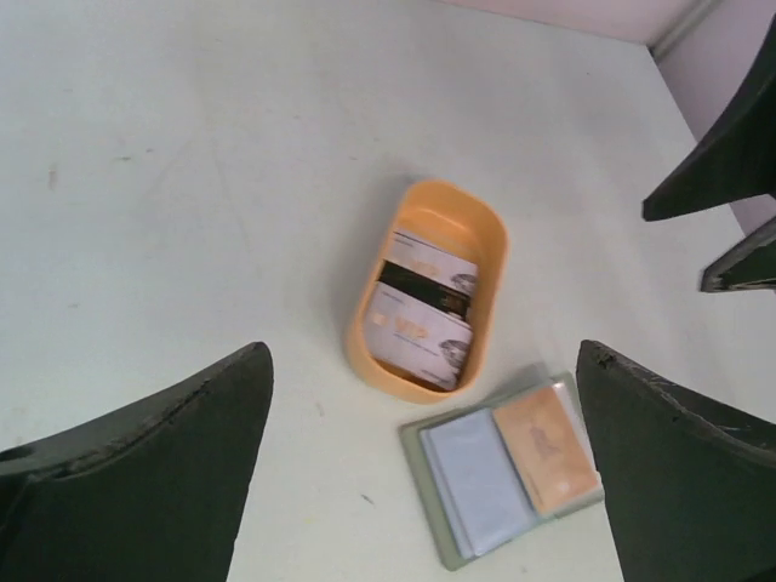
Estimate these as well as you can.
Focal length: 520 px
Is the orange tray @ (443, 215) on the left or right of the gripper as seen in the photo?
right
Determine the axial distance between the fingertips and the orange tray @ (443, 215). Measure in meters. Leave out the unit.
0.284
